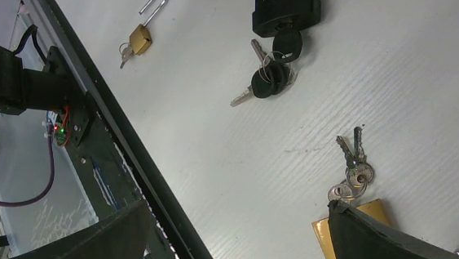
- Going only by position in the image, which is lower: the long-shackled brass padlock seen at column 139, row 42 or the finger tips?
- The finger tips
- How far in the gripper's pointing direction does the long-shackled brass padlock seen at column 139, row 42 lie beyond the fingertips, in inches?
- Roughly 11.6 inches
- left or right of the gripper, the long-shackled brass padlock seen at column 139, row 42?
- Left
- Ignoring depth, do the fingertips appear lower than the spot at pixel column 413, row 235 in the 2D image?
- No
